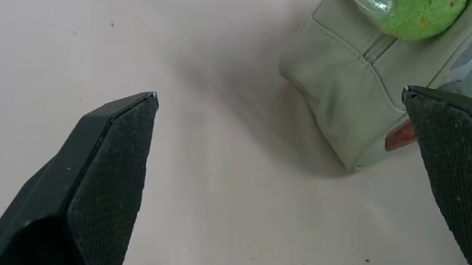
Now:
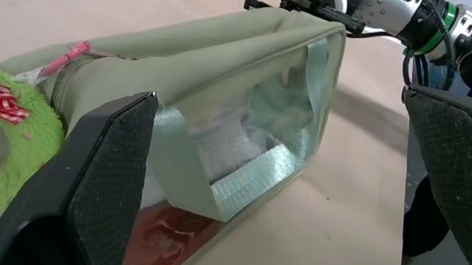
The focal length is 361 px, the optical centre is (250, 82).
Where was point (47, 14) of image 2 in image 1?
out of view
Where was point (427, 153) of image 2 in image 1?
on the gripper
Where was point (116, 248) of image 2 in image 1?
on the gripper
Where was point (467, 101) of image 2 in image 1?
on the gripper
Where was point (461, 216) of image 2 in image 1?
on the gripper
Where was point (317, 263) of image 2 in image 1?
hidden
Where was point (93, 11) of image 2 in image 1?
out of view
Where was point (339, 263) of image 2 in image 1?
out of view
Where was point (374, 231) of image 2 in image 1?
out of view
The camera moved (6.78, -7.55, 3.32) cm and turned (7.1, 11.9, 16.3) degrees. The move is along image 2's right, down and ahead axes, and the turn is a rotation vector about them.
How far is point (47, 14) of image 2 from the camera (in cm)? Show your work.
Same point in image 1: out of view, so can't triangulate
Depth: about 45.5 cm
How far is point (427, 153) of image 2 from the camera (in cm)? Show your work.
Same point in image 1: it moves with the camera, so can't triangulate
Depth: about 8.9 cm
